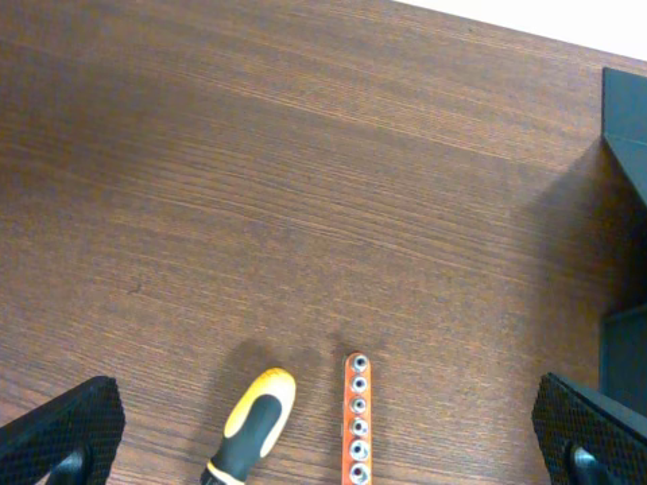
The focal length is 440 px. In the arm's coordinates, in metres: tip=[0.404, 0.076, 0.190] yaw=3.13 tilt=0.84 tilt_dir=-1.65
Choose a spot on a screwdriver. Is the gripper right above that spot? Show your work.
Screwdriver: at (263, 410)
Going straight down, the gripper lands at: (306, 410)
Gap right in the picture ≈ -0.025 m
Gap up in the picture ≈ 0.000 m
Picture right, in the arm's axes = (cos(yaw), sin(yaw)) = (cos(3.13), sin(3.13)) = (-1.000, 0.012)
Picture up, in the arm's axes = (-sin(yaw), cos(yaw)) = (-0.012, -1.000)
Move = gap right × picture right + gap up × picture up = -0.025 × (-1.000, 0.012) + 0.000 × (-0.012, -1.000) = (0.025, 0.000) m
Goal = tip + move = (0.404, 0.076) + (0.025, 0.000) = (0.429, 0.076) m
Length of the move = √(0.025² + 0.000²) = 0.025 m
Lined up (within 0.02 m)? 0.025 ≥ 0.02, so no
